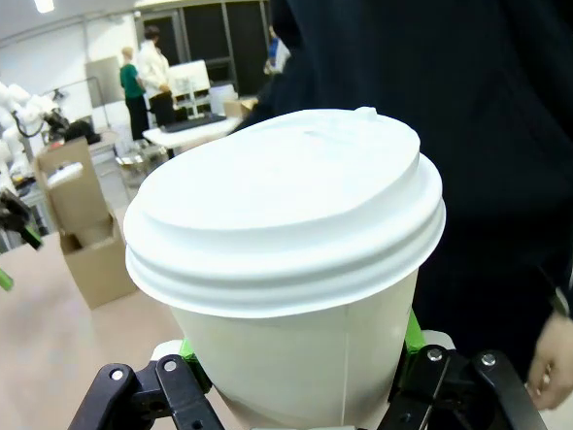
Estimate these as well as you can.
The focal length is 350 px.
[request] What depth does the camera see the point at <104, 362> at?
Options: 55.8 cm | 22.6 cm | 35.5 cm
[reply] 35.5 cm
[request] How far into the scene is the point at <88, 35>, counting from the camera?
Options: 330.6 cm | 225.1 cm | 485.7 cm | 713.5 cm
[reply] 485.7 cm
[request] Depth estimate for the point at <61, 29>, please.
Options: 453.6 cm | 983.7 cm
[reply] 453.6 cm
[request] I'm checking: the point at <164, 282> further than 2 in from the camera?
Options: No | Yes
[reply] Yes
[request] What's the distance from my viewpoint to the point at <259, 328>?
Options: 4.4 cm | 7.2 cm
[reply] 7.2 cm
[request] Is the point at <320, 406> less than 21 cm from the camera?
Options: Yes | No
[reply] Yes
